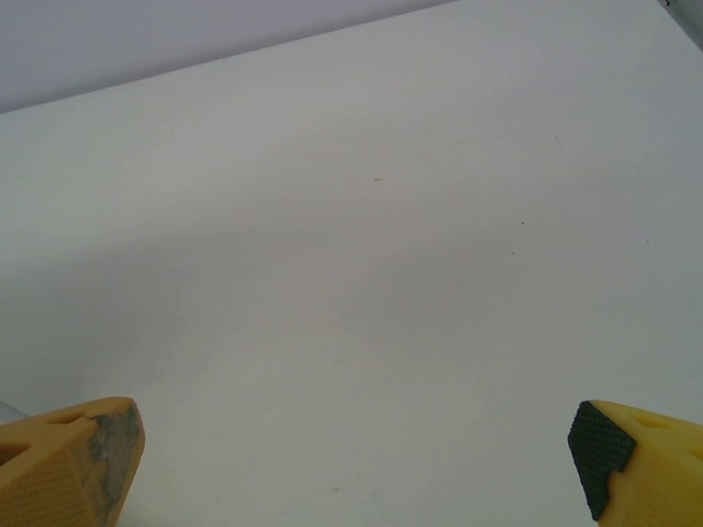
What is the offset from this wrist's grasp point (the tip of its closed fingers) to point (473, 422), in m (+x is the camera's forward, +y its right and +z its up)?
(0.176, 0.075, -0.065)

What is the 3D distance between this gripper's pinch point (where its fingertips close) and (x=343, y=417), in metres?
0.203

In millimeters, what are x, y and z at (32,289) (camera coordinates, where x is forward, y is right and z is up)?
(383, -290, -24)

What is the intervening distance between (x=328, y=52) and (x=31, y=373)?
16.56 inches

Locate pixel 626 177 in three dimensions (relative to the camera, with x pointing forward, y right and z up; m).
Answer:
(0.336, 0.216, 0.068)

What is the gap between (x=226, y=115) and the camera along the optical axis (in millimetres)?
452

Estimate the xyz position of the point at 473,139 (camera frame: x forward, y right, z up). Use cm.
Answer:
(38.0, 10.7, 10.9)

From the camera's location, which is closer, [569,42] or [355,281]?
[355,281]

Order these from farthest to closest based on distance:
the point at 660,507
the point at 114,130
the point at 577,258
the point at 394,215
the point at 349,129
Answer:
the point at 114,130, the point at 349,129, the point at 394,215, the point at 577,258, the point at 660,507

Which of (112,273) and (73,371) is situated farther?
(112,273)

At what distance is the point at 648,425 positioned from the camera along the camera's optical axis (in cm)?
7.7

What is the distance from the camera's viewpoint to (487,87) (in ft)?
1.341

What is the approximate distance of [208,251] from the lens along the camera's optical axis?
370 mm

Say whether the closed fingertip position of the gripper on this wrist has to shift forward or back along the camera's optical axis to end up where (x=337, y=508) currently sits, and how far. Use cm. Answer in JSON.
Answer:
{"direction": "forward", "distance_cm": 16.5}

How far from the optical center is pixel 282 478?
273 mm

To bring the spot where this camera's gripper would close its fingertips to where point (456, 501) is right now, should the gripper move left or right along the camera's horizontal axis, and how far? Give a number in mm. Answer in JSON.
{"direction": "right", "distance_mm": 59}

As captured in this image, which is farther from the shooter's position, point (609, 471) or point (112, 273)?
point (112, 273)

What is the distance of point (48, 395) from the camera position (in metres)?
0.328

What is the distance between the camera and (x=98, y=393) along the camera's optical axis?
0.323 m

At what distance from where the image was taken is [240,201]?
0.392m

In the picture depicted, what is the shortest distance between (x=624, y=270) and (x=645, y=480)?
0.891 feet

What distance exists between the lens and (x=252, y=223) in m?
0.376

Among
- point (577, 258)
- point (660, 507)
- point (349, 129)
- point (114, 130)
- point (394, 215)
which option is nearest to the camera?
point (660, 507)

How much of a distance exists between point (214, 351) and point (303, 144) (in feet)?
0.690

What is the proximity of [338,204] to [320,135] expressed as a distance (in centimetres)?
8.7

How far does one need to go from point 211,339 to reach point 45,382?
139 millimetres

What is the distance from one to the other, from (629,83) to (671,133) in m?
0.065
